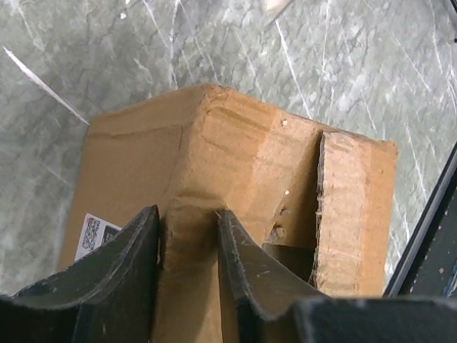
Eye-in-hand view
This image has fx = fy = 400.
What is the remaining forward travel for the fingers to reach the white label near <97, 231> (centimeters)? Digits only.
1.7
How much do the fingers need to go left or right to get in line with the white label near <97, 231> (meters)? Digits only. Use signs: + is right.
-0.045
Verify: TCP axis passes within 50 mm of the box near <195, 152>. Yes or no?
Yes.
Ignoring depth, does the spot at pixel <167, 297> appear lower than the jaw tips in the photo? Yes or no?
Yes.
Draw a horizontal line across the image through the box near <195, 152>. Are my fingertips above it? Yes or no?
No.
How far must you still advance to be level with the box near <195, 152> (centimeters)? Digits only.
0.8
